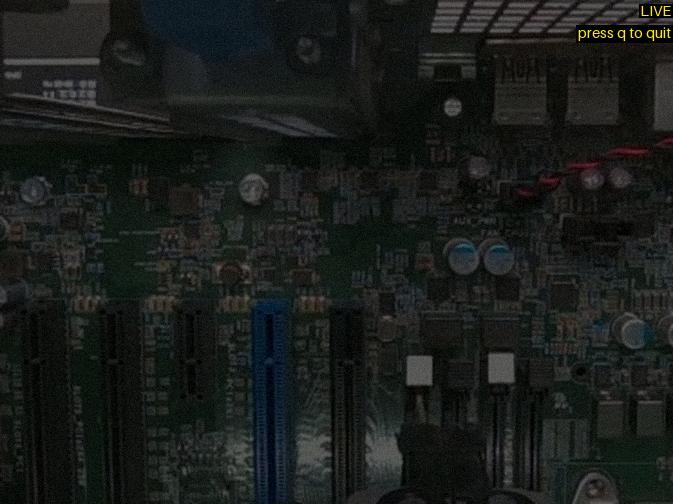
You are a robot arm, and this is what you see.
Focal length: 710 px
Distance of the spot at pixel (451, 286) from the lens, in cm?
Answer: 19.3 cm
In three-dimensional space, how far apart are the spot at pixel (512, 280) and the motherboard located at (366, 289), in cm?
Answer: 4.0 cm
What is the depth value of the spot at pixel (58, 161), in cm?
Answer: 19.8 cm
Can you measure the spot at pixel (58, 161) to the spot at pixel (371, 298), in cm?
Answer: 9.2 cm
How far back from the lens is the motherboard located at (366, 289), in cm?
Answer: 19.5 cm
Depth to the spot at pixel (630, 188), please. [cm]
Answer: 18.5 cm
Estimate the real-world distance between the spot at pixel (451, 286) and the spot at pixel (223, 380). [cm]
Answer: 6.8 cm
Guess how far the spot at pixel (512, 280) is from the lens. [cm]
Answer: 19.1 cm
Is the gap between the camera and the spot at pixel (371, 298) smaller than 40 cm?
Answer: yes
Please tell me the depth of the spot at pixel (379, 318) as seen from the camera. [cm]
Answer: 19.5 cm
